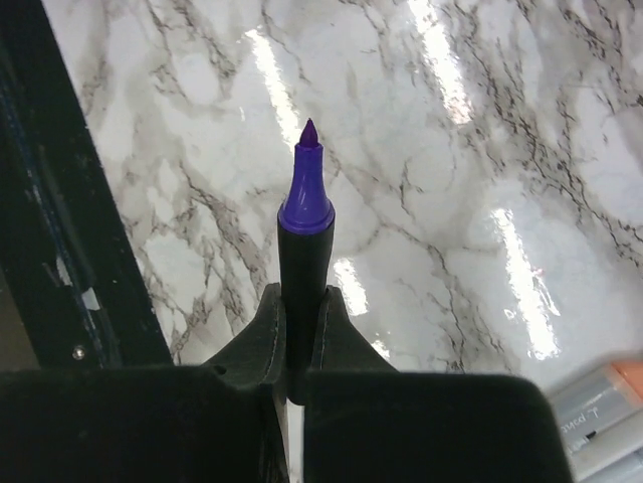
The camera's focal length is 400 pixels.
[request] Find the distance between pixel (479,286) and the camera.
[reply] Roughly 21.9 cm.
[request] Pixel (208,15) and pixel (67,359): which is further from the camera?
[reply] Pixel (67,359) sits farther back.
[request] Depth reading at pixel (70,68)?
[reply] 27.1 cm, roughly.
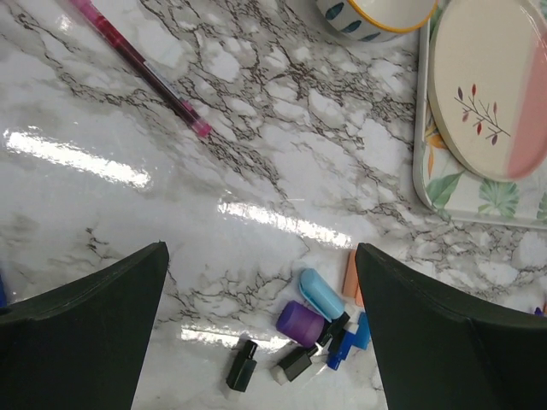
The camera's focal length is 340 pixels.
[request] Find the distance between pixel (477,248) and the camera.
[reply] Roughly 36.4 cm.
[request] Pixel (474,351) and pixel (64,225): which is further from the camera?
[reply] Pixel (64,225) sits farther back.
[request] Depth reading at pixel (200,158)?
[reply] 23.5 cm, roughly.
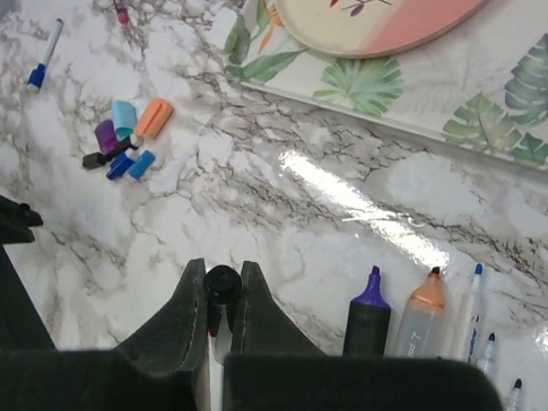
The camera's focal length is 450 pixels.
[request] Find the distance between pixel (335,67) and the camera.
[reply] Roughly 37.6 cm.
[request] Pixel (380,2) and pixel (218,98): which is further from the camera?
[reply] Pixel (218,98) sits farther back.
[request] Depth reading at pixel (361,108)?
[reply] 35.4 cm, roughly.
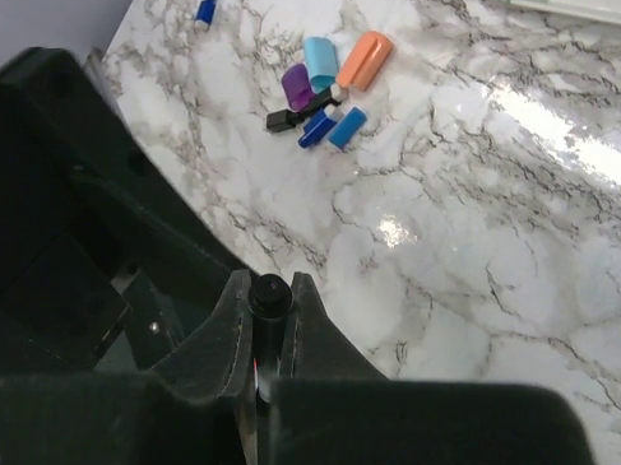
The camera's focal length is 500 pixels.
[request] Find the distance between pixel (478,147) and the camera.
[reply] Roughly 30.0 cm.
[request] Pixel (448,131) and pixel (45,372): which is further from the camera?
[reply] Pixel (448,131) sits farther back.
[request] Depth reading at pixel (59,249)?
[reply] 16.5 cm, roughly.
